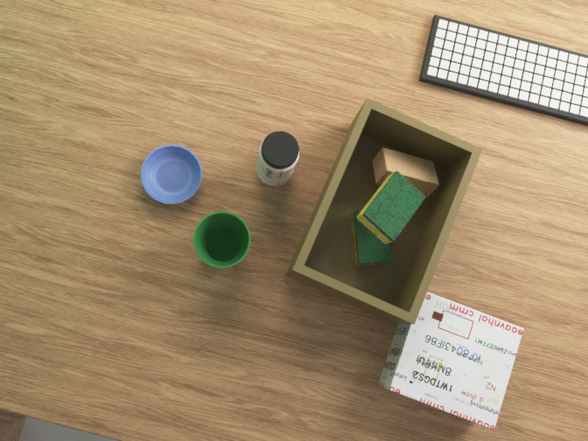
1. Checking: how far is the surface at (359,160) from my camera right now?
104.6 centimetres
2. How far away from the viewer does the jar near (277,158) sit?
90.1 centimetres
3. Which of the box near (453,360) and the keyboard near (536,77) is at the front, depth-wise?
The box
4. depth of the surface at (318,209)
91.8 centimetres
5. Depth estimate for the sponge near (391,207), please.
91.7 centimetres
6. Guess how far the surface at (290,173) is from the lens.
96.4 centimetres
7. What's the camera's distance to the surface at (530,66)?
109.5 centimetres
8. Measure the straight-line distance from the surface at (572,77) to the box near (453,360).
56.8 centimetres
